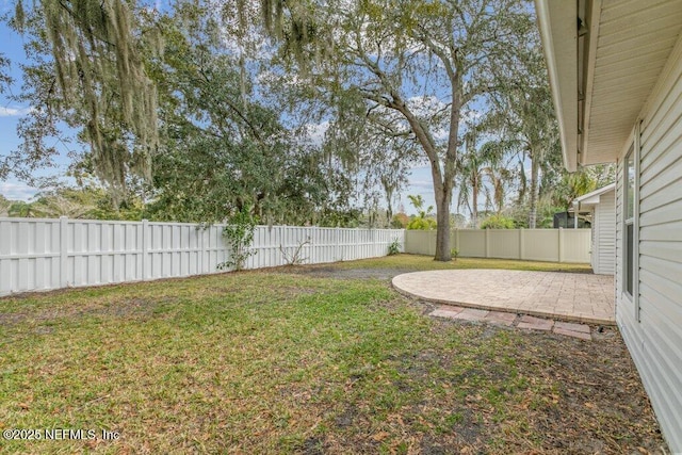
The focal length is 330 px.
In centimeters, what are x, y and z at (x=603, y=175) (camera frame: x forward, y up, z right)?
(1700, 271, 1364)

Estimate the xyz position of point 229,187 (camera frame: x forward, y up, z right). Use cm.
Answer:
(851, 105, -289)

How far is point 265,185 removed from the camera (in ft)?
30.1

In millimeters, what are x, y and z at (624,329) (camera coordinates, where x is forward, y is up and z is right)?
(3215, -1005, 2789)

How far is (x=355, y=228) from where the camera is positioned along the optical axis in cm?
1328

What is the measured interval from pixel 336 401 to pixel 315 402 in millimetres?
132

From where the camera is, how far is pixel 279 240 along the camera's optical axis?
394 inches

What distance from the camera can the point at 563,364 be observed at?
2.74 m

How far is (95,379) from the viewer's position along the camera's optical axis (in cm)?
234

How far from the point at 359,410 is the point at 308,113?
9.65 m

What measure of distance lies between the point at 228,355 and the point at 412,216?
66.5ft

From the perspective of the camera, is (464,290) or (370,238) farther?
(370,238)

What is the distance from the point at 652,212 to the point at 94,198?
475 inches

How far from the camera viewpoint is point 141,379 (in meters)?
2.36

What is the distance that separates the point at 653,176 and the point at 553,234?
483 inches

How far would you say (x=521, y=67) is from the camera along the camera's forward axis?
8984 millimetres

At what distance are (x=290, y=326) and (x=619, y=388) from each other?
2.89 meters

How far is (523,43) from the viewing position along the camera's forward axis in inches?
345

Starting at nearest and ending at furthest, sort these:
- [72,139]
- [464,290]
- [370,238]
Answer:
[464,290], [72,139], [370,238]

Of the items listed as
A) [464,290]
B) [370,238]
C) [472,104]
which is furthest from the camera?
[370,238]

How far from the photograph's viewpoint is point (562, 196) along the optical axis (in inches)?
625

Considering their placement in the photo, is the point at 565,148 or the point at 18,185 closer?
the point at 565,148
